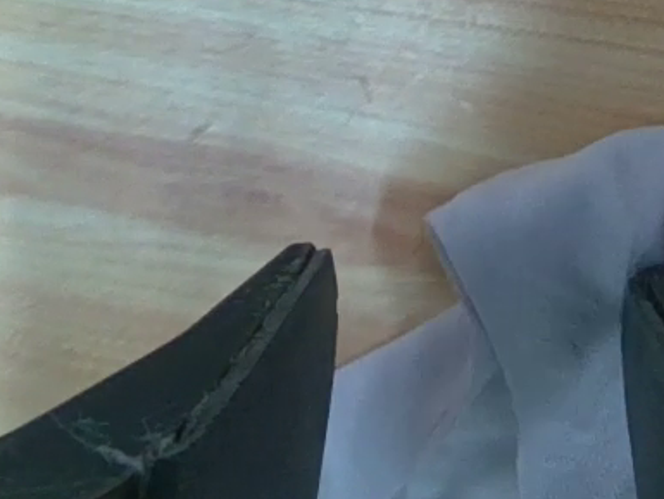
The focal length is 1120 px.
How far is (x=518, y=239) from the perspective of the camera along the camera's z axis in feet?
0.517

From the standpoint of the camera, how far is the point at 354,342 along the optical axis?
17.6 cm

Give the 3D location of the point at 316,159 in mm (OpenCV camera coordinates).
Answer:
(-2, -14, 169)

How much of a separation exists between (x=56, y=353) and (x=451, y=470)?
0.068 m

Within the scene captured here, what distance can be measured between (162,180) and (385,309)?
0.040 metres

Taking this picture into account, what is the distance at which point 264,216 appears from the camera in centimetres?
17.4

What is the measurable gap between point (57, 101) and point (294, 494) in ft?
0.271

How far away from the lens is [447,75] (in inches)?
6.25

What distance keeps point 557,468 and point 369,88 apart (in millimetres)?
63

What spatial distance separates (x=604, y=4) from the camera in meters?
0.149

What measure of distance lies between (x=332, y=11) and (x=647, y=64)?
0.046m

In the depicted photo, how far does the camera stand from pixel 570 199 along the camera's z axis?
0.504 feet

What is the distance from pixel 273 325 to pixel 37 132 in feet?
0.252

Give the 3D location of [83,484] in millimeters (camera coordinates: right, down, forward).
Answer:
(-17, 16, 82)

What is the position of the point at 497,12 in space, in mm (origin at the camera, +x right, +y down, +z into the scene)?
(24, -33, 154)

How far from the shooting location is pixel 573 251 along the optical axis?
155 mm

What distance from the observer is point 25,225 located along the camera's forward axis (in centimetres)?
18.6

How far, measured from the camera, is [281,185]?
17.1 centimetres
